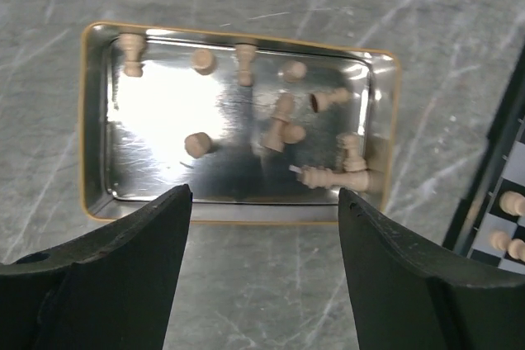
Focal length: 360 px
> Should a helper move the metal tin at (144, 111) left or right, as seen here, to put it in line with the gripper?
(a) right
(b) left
a
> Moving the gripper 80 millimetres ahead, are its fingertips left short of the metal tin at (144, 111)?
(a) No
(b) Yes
b
